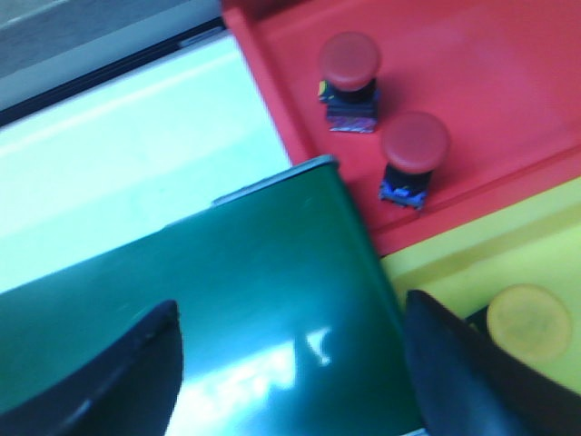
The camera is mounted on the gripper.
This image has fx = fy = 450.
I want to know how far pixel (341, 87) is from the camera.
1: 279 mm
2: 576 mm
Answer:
1: 279 mm
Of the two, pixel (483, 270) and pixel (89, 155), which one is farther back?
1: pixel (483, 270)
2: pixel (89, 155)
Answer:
2: pixel (89, 155)
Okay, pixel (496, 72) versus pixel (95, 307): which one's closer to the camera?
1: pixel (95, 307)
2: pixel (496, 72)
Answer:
1: pixel (95, 307)
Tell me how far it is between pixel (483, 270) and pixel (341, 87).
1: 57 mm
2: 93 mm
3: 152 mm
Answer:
3: 152 mm
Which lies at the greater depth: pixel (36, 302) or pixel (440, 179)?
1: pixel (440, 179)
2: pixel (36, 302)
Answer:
1: pixel (440, 179)
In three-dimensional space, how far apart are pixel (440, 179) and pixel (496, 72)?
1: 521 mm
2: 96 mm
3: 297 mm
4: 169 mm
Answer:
2: 96 mm
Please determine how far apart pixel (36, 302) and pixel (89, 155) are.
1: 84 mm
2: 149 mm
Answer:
2: 149 mm
